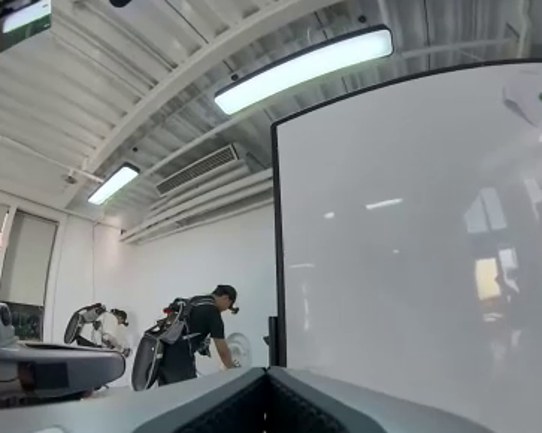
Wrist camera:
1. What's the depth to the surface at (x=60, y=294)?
2.79 metres
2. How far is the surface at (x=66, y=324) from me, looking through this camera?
2.69 metres
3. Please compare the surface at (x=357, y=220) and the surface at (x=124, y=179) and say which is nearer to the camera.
the surface at (x=357, y=220)
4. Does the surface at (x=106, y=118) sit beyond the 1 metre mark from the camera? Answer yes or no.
yes
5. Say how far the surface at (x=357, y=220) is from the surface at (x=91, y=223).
4.76 metres
